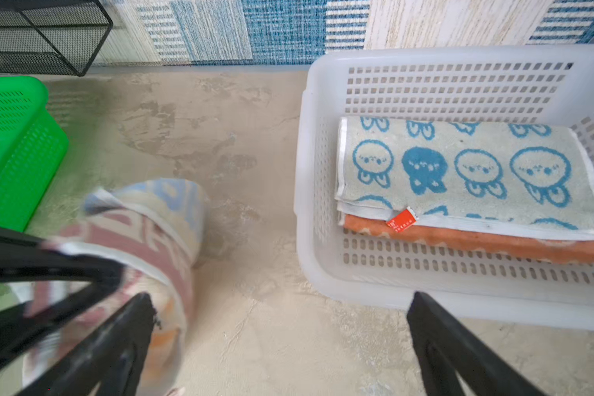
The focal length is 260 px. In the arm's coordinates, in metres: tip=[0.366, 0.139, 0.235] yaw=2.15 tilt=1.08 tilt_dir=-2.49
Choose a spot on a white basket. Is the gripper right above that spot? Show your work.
White basket: at (591, 88)
Where the gripper would land: (304, 342)
Error right in the image ≈ 0.351 m
Error up in the image ≈ 0.227 m
Image right, in the arm's axes = (cos(yaw), sin(yaw)) = (cos(2.15), sin(2.15)) = (-0.547, 0.837)
Image up, in the arm's axes = (-sin(yaw), cos(yaw)) = (-0.837, -0.547)
Move = error right × image right + error up × image up = 0.351 × (-0.547, 0.837) + 0.227 × (-0.837, -0.547) = (-0.382, 0.170) m
New position = tip + move = (0.366, 0.139) + (-0.382, 0.170) = (-0.016, 0.309) m
Length of the move = √((-0.382)² + 0.170²) = 0.418 m
Lined up (within 0.02 m)? 0.418 ≥ 0.02, so no
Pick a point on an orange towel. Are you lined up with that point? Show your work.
Orange towel: at (555, 251)
Where the gripper would land: (304, 342)
Error right in the image ≈ 0.260 m
Error up in the image ≈ 0.069 m
Image right, in the arm's axes = (cos(yaw), sin(yaw)) = (cos(2.15), sin(2.15)) = (-0.547, 0.837)
Image up, in the arm's axes = (-sin(yaw), cos(yaw)) = (-0.837, -0.547)
Move = error right × image right + error up × image up = 0.260 × (-0.547, 0.837) + 0.069 × (-0.837, -0.547) = (-0.200, 0.180) m
New position = tip + move = (0.366, 0.139) + (-0.200, 0.180) = (0.166, 0.319) m
Length of the move = √((-0.200)² + 0.180²) = 0.269 m
Lined up (within 0.02 m)? 0.269 ≥ 0.02, so no
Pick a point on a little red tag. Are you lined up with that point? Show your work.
Little red tag: at (404, 220)
Where the gripper would land: (304, 342)
Error right in the image ≈ 0.115 m
Error up in the image ≈ 0.101 m
Image right, in the arm's axes = (cos(yaw), sin(yaw)) = (cos(2.15), sin(2.15)) = (-0.547, 0.837)
Image up, in the arm's axes = (-sin(yaw), cos(yaw)) = (-0.837, -0.547)
Move = error right × image right + error up × image up = 0.115 × (-0.547, 0.837) + 0.101 × (-0.837, -0.547) = (-0.147, 0.041) m
New position = tip + move = (0.366, 0.139) + (-0.147, 0.041) = (0.219, 0.180) m
Length of the move = √((-0.147)² + 0.041²) = 0.153 m
Lined up (within 0.02 m)? 0.153 ≥ 0.02, so no
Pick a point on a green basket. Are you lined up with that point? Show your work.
Green basket: at (8, 152)
Where the gripper would land: (304, 342)
Error right in the image ≈ -0.362 m
Error up in the image ≈ 0.190 m
Image right, in the arm's axes = (cos(yaw), sin(yaw)) = (cos(2.15), sin(2.15)) = (-0.547, 0.837)
Image up, in the arm's axes = (-sin(yaw), cos(yaw)) = (-0.837, -0.547)
Move = error right × image right + error up × image up = -0.362 × (-0.547, 0.837) + 0.190 × (-0.837, -0.547) = (0.039, -0.407) m
New position = tip + move = (0.366, 0.139) + (0.039, -0.407) = (0.405, -0.268) m
Length of the move = √(0.039² + (-0.407)²) = 0.409 m
Lined up (within 0.02 m)? 0.409 ≥ 0.02, so no
